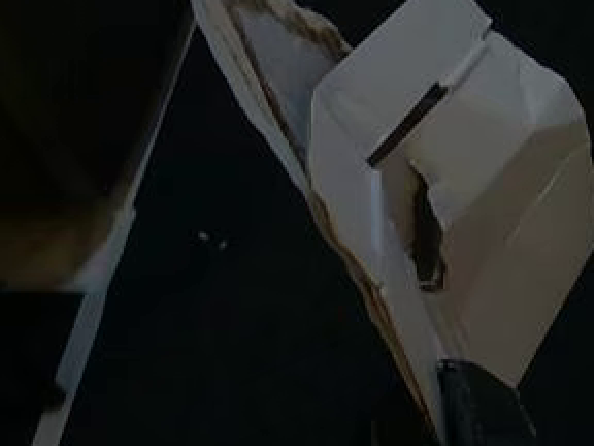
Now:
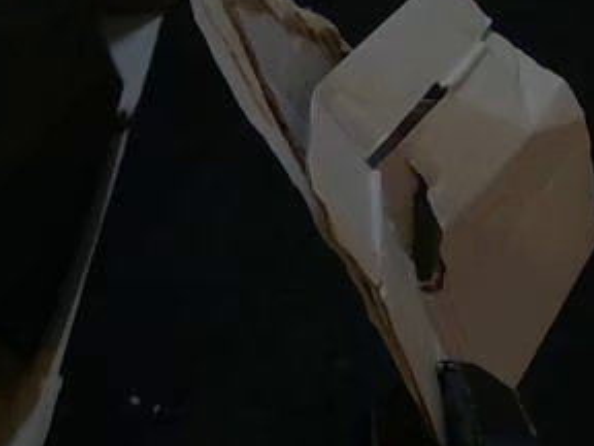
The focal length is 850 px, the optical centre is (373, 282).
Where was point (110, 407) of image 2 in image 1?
[180, 240]
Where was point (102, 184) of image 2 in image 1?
[181, 38]
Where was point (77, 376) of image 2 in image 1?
[150, 210]
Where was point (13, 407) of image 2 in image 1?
[89, 233]
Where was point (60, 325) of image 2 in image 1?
[136, 163]
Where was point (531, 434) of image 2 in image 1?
on the gripper
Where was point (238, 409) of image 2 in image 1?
[300, 250]
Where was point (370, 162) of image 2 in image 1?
on the gripper
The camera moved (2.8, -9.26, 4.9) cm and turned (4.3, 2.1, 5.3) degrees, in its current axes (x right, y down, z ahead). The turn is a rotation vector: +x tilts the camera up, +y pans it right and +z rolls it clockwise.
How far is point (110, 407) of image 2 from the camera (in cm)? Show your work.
Match in image 1: (180, 240)
Lens distortion: small
With the camera's turn undone = (180, 240) rotated by (-4.3, -2.1, -5.3) degrees = (147, 323)
Parallax in y = 323 - 407 = -84 px
Pixels from centre = 323 - 282 = 41 px
Depth = (focal length * move down - pixels from centre * move ahead) / parallax = (850 * (-9.26) - 41 * 4.9) / (-84) = (-7871 - 200.9) / (-84) = -8071.9 / (-84) = 96.1 cm
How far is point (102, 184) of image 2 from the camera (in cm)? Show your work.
Match in image 1: (181, 38)
Lens distortion: small
With the camera's turn undone = (181, 38) rotated by (-4.3, -2.1, -5.3) degrees = (133, 124)
Parallax in y = 124 - 184 = -60 px
Pixels from centre = 124 - 282 = -158 px
Depth = (focal length * move down - pixels from centre * move ahead) / parallax = (850 * (-9.26) - (-158) * 4.9) / (-60) = (-7871 - (-774.2)) / (-60) = -7096.8 / (-60) = 118.3 cm
